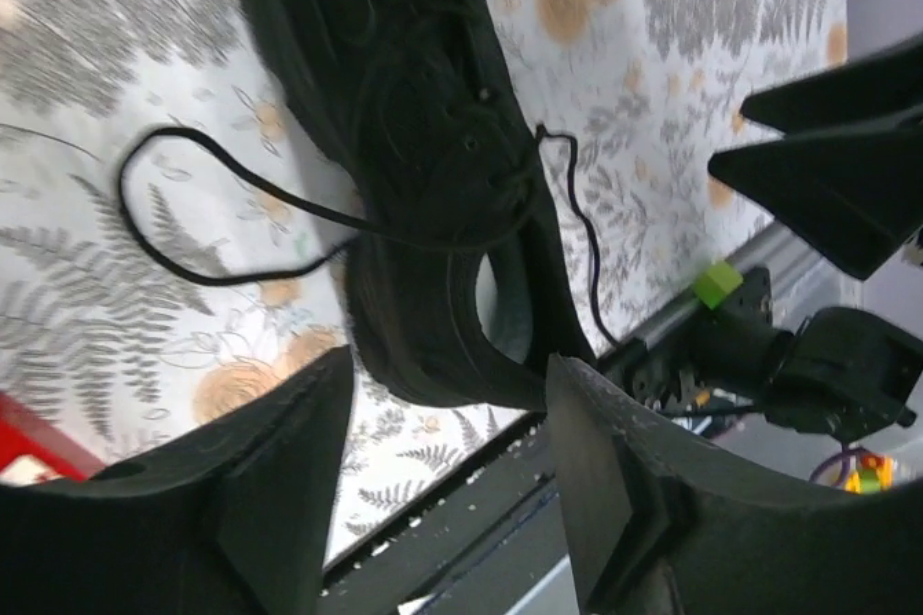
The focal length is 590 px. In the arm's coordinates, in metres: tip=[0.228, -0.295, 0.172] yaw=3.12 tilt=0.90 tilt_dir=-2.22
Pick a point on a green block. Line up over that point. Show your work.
Green block: pixel (721, 279)
Where the gripper would land: (249, 282)
Gap right in the image ≈ 0.373 m
Gap up in the image ≈ -0.031 m
Image right, in the arm's axes = (cos(yaw), sin(yaw)) = (cos(3.12), sin(3.12)) = (-1.000, 0.022)
Image up, in the arm's axes = (-sin(yaw), cos(yaw)) = (-0.022, -1.000)
Move = gap right × image right + gap up × image up = 0.373 × (-1.000, 0.022) + (-0.031) × (-0.022, -1.000) = (-0.372, 0.039) m
Goal = tip + move = (0.228, -0.295) + (-0.372, 0.039) = (-0.144, -0.256) m
Length of the move = √((-0.372)² + 0.039²) = 0.374 m
Already lined up (within 0.02 m)? 0.374 ≥ 0.02, so no
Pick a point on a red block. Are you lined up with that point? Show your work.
Red block: pixel (0, 445)
Where the gripper would land: (249, 282)
Gap right in the image ≈ -0.098 m
Gap up in the image ≈ -0.043 m
Image right, in the arm's axes = (cos(yaw), sin(yaw)) = (cos(3.12), sin(3.12)) = (-1.000, 0.022)
Image up, in the arm's axes = (-sin(yaw), cos(yaw)) = (-0.022, -1.000)
Move = gap right × image right + gap up × image up = -0.098 × (-1.000, 0.022) + (-0.043) × (-0.022, -1.000) = (0.099, 0.041) m
Goal = tip + move = (0.228, -0.295) + (0.099, 0.041) = (0.327, -0.254) m
Length of the move = √(0.099² + 0.041²) = 0.107 m
Lined up (within 0.02 m)? 0.107 ≥ 0.02, so no
